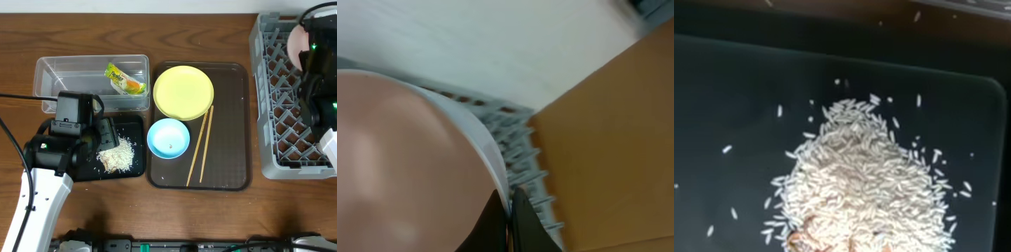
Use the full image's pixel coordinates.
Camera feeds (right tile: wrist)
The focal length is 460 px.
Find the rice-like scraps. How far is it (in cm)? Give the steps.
Location: (864, 214)
Opposite edges: (775, 207), (950, 215)
Apparent size = sqrt((950 - 775)^2 + (215 - 207)^2) = 175 px
Physical size ≈ 9.9 cm
Distance = focal length * physical size / apparent size = 460 * 9.9 / 175 = 26.0 cm
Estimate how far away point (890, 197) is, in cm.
25.7
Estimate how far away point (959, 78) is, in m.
0.268
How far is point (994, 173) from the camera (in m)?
0.273
